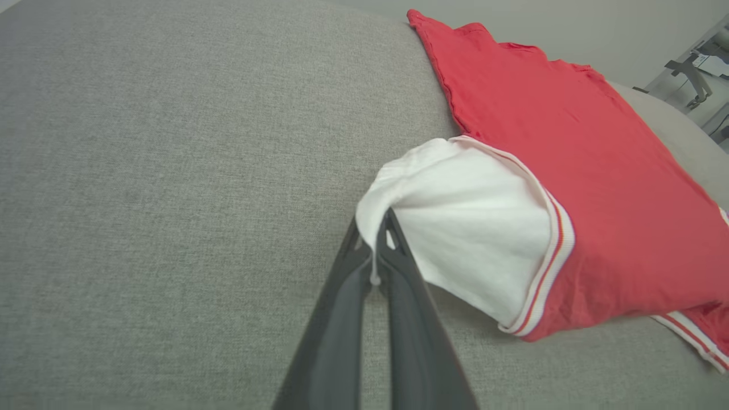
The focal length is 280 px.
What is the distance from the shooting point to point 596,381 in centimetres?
16.8

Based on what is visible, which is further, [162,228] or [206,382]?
[162,228]

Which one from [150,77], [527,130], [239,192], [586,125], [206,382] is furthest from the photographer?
[586,125]

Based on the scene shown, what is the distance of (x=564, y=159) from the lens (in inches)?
10.58

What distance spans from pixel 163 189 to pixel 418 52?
0.29m

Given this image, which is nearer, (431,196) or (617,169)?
(431,196)

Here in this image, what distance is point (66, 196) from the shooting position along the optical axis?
0.14m

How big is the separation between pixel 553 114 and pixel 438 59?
0.488ft

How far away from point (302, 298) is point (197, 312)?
0.05 m

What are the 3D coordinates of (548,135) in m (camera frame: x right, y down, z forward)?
(0.194, -0.063, 0.286)

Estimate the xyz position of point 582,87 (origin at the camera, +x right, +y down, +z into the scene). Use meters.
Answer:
(0.315, -0.155, 0.388)

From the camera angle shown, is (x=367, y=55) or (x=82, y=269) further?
(x=367, y=55)

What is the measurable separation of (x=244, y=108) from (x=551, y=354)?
0.870ft

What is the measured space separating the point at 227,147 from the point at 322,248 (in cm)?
9.3

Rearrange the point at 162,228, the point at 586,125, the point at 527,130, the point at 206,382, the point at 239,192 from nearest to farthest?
the point at 206,382 → the point at 162,228 → the point at 239,192 → the point at 527,130 → the point at 586,125

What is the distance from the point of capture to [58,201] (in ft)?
0.46

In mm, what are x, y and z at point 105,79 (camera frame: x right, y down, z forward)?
(-187, -84, 193)

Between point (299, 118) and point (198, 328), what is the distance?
0.491 ft

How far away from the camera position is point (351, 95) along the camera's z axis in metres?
0.24

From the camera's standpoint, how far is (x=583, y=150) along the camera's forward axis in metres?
0.29

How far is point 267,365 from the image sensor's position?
13.2 centimetres

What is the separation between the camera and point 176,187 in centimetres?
16.1

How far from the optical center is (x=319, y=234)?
0.17 meters
